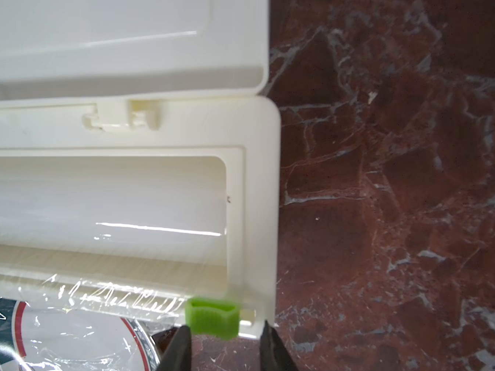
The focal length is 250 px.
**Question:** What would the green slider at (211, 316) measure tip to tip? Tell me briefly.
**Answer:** I'd say 2.3 centimeters.

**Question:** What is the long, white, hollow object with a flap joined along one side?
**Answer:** An open plastic case

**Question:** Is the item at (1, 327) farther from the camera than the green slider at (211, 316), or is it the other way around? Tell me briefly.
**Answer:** The more distant is the item at (1, 327).

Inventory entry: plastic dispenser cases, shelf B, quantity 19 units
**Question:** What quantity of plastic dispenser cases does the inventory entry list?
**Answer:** 19 units

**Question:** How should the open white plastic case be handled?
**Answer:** Hold it by its solid body and avoid straining the hinge of the open lid.

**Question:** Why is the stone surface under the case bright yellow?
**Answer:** It isn't yellow; it's dark reddish-brown.

